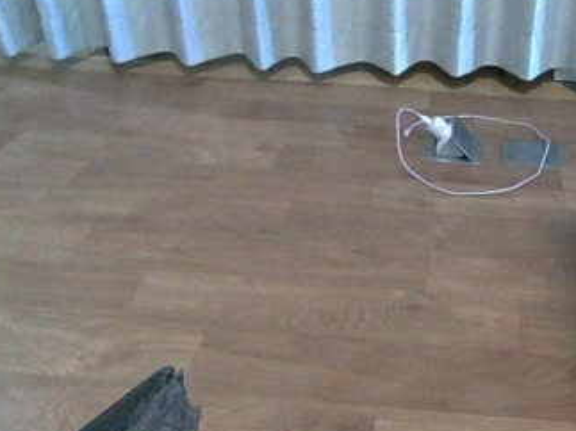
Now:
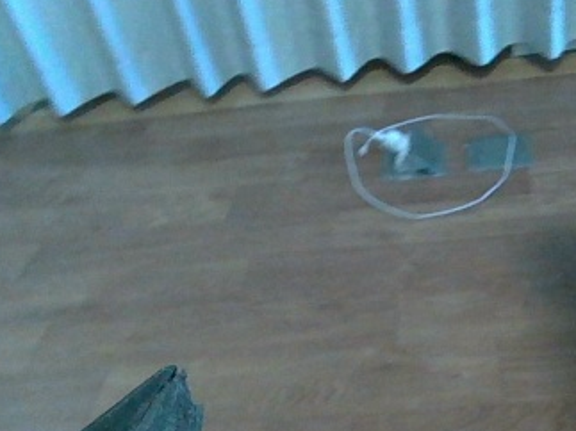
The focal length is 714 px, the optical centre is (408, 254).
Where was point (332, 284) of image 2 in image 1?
[368, 235]
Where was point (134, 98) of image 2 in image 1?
[189, 61]
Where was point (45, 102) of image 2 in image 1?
[105, 49]
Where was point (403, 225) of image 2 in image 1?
[439, 199]
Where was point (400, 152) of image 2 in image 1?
[443, 137]
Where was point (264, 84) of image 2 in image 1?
[317, 67]
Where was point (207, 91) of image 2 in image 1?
[261, 65]
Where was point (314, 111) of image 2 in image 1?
[363, 95]
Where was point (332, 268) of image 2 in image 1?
[369, 222]
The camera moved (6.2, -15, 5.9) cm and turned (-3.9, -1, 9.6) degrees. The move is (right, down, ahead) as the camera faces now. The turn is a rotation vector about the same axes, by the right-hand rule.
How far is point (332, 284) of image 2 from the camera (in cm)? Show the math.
Same point in image 1: (368, 235)
Lens distortion: small
Without the rotation = (368, 235) rotated by (3.9, 1, -9.6) degrees = (374, 192)
Disparity in y = 192 - 284 = -92 px
Pixels from centre = 192 - 254 = -62 px
Depth = (focal length * move down - pixels from centre * move ahead) / disparity = (714 * (-15) - (-62) * 5.9) / (-92) = (-10710 - (-365.8)) / (-92) = -10344.2 / (-92) = 112.4 cm
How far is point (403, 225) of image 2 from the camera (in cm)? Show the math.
Same point in image 1: (439, 199)
Lens distortion: small
Without the rotation = (439, 199) rotated by (3.9, 1, -9.6) degrees = (438, 144)
Disparity in y = 144 - 225 = -81 px
Pixels from centre = 144 - 254 = -110 px
Depth = (focal length * move down - pixels from centre * move ahead) / disparity = (714 * (-15) - (-110) * 5.9) / (-81) = (-10710 - (-649)) / (-81) = -10061 / (-81) = 124.2 cm
